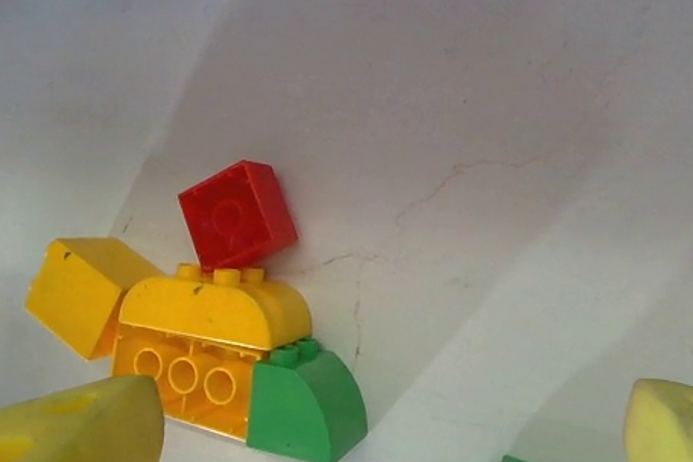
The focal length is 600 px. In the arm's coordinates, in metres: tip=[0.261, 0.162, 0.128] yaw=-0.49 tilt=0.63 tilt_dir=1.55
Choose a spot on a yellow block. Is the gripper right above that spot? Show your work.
Yellow block: at (87, 275)
Where the gripper would land: (500, 319)
Gap right in the image ≈ -0.149 m
Gap up in the image ≈ 0.012 m
Image right, in the arm's axes = (cos(yaw), sin(yaw)) = (cos(-0.49), sin(-0.49)) = (0.882, -0.471)
Image up, in the arm's axes = (-sin(yaw), cos(yaw)) = (0.471, 0.882)
Move = gap right × image right + gap up × image up = -0.149 × (0.882, -0.471) + 0.012 × (0.471, 0.882) = (-0.126, 0.081) m
Target = tip + move = (0.261, 0.162) + (-0.126, 0.081) = (0.135, 0.243) m
Distance to move = √((-0.126)² + 0.081²) = 0.150 m
Lined up (within 0.02 m)? 0.150 ≥ 0.02, so no
